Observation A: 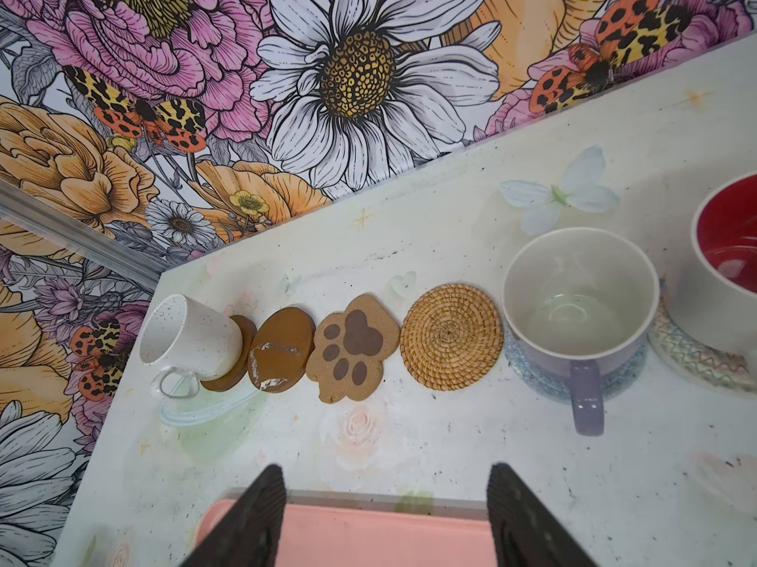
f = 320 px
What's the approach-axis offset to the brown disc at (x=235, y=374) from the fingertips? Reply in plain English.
Roughly 29.2 centimeters ahead of the tips.
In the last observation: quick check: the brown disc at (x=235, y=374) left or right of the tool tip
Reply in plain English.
Left!
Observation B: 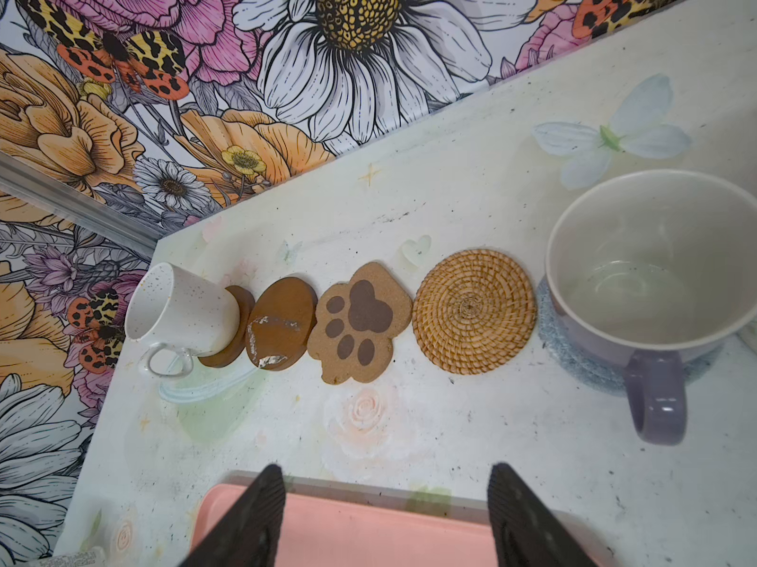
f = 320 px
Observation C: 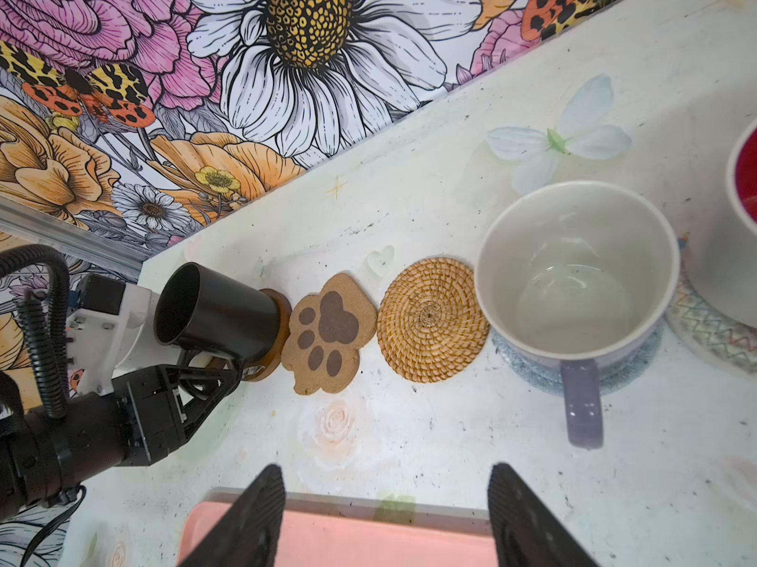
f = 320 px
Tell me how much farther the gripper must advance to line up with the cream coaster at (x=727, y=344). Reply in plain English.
8.6 centimeters or so.
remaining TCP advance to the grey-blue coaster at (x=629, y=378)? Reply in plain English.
About 9.3 centimeters, forward only.
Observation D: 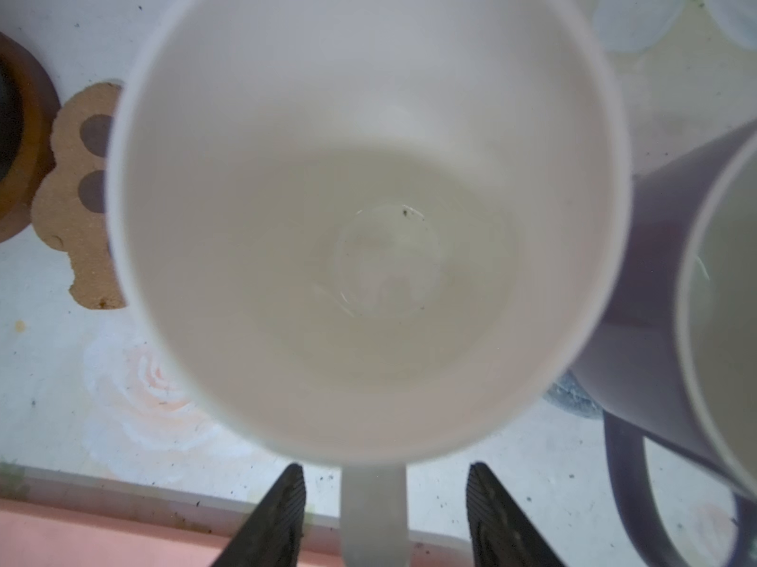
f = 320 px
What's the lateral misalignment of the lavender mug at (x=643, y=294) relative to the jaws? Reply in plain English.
Maybe 5.9 centimeters to the right.
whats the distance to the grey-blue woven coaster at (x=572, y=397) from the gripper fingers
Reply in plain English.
I'd put it at 10.5 centimeters.
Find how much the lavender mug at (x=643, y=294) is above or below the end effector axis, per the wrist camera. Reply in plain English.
A correction of 5.7 centimeters up.
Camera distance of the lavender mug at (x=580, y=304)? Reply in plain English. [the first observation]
About 27.3 centimeters.
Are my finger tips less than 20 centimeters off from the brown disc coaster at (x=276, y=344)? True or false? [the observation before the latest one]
false
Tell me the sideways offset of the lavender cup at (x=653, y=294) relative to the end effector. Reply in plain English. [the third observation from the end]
Close to 18.3 centimeters to the right.
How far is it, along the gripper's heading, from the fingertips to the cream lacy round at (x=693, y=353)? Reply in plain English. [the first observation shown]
About 12.5 centimeters, forward only.
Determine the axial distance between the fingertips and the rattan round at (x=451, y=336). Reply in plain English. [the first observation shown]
21.0 centimeters ahead.
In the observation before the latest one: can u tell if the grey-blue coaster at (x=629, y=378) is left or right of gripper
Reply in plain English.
Going by the photo, right.
